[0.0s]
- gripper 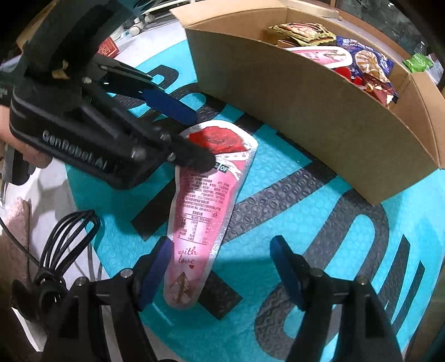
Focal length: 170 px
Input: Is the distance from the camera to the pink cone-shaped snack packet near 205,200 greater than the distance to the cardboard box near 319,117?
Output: Yes.
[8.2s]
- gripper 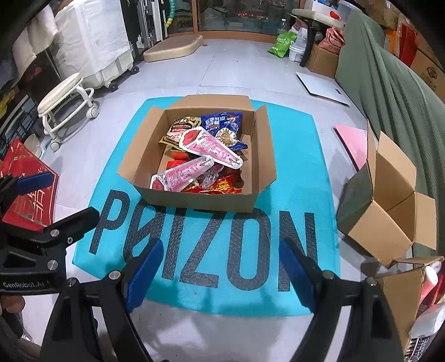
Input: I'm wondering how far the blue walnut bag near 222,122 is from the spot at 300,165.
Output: 227 mm
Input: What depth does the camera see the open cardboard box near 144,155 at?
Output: It's about 305 mm away.
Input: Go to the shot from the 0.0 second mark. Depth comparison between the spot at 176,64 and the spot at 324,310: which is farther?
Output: It's the spot at 176,64.
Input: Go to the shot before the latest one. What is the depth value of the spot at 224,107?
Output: Maybe 161 mm.
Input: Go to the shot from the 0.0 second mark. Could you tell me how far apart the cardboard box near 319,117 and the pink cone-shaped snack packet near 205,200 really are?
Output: Approximately 100 mm.
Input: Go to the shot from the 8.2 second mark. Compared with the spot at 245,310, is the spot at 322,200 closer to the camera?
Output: No.
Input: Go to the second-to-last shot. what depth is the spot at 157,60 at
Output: That's 222 mm.
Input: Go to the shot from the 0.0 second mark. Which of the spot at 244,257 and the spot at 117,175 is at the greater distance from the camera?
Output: My answer is the spot at 244,257.
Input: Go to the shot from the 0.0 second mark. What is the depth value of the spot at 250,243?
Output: About 117 mm.
